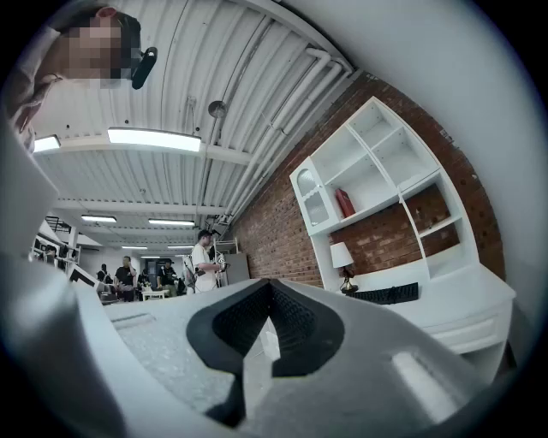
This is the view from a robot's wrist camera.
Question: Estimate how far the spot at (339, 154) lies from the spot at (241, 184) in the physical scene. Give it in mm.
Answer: 1642 mm

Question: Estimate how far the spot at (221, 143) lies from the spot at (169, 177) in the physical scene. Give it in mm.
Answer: 1332 mm

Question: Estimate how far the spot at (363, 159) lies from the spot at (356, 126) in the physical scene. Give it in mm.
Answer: 324 mm

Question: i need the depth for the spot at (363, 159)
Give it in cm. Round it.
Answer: 73 cm

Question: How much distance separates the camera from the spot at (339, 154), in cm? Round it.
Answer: 106 cm

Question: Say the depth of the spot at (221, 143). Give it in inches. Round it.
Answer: 71 in

